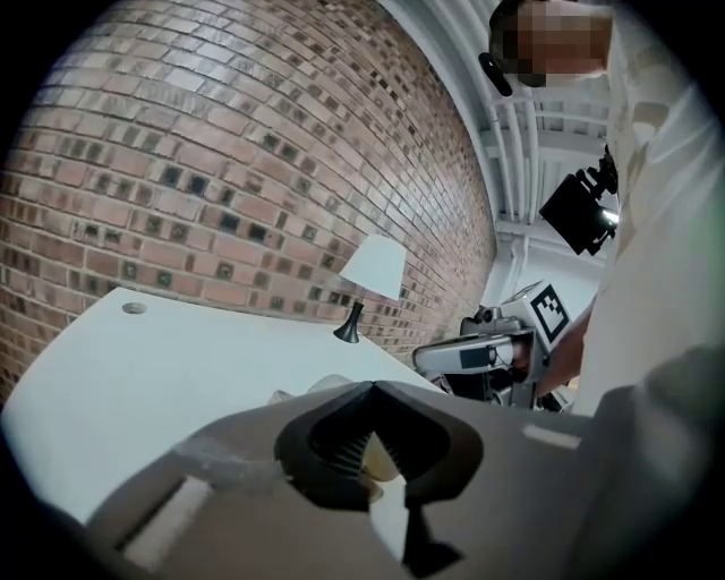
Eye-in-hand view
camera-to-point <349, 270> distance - 0.51 m
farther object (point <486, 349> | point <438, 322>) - point <438, 322>
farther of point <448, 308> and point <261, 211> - point <448, 308>
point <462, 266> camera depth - 1.43 m
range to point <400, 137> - 0.58 m
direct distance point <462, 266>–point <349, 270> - 1.32 m
